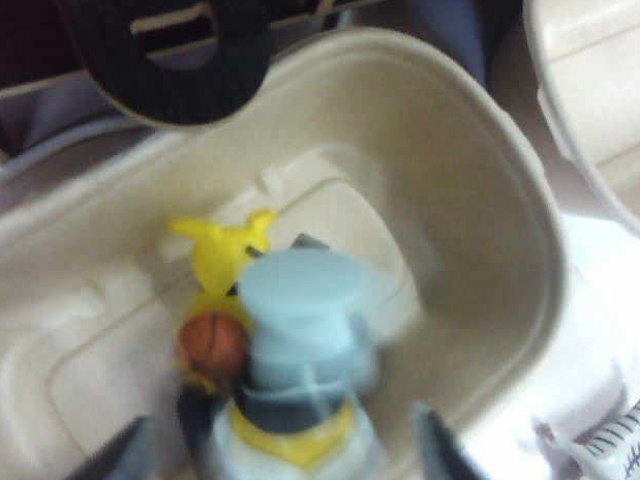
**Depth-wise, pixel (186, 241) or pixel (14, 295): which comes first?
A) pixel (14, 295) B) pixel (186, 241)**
A) pixel (14, 295)

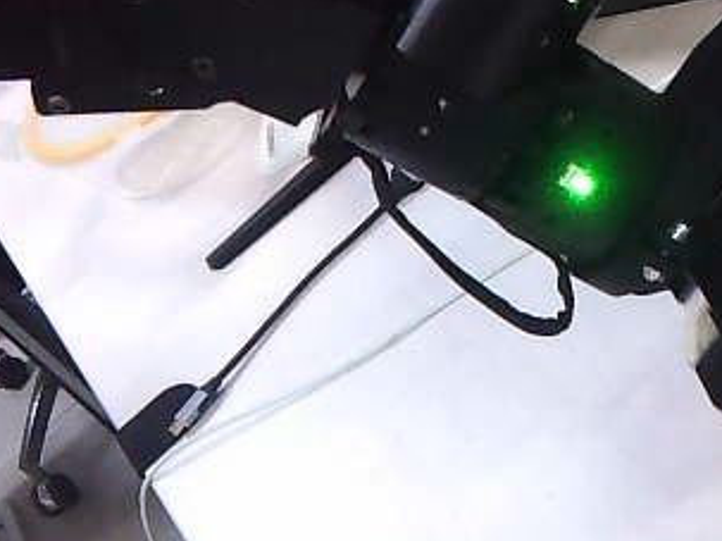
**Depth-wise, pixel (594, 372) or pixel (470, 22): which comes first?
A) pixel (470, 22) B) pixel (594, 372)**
A) pixel (470, 22)

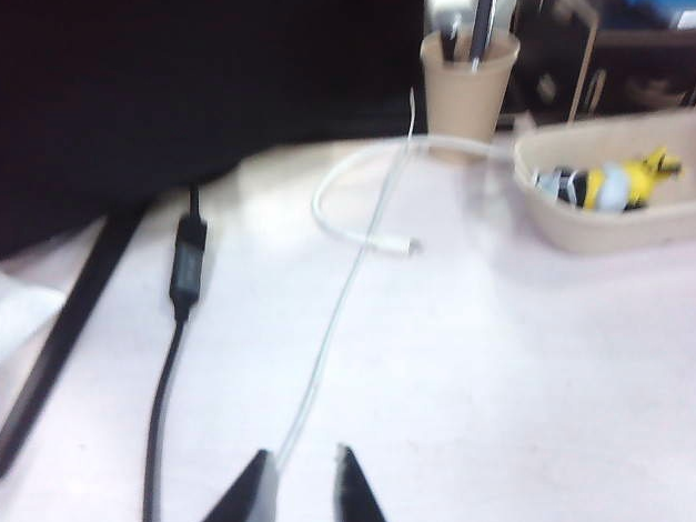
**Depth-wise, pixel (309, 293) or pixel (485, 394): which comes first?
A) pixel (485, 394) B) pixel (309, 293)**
A) pixel (485, 394)

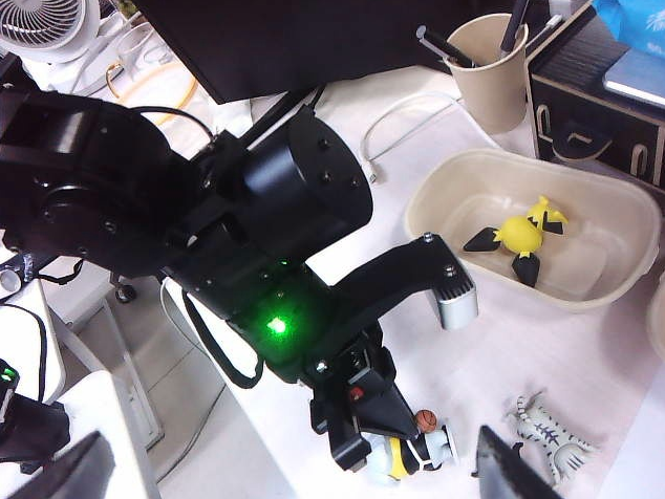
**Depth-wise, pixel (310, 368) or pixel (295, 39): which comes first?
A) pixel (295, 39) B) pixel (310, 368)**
B) pixel (310, 368)

